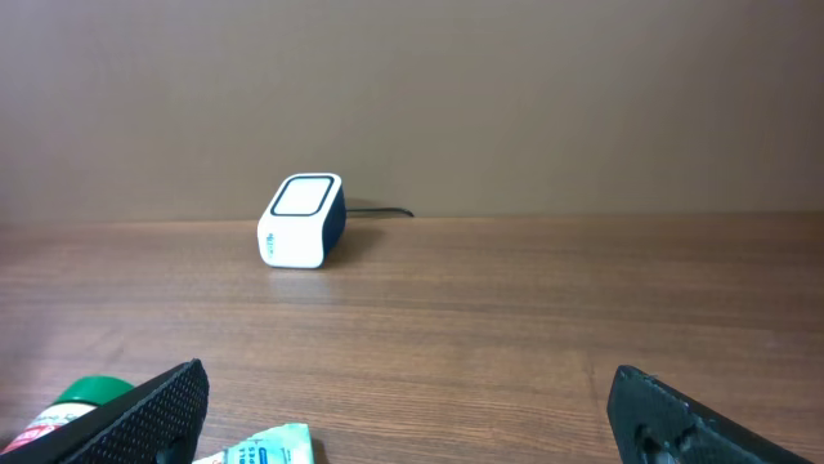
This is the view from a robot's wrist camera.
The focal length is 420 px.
State the up/down offset of the round green lid at (95, 388) from the gripper's pointing line in the end effector's frame.
5.6 inches down
Approach-axis distance from fingertips to the round green lid at (95, 388), please.
5.4 inches
Is the round green lid at (95, 388) located at the right of the gripper, in this picture? True or false?
false
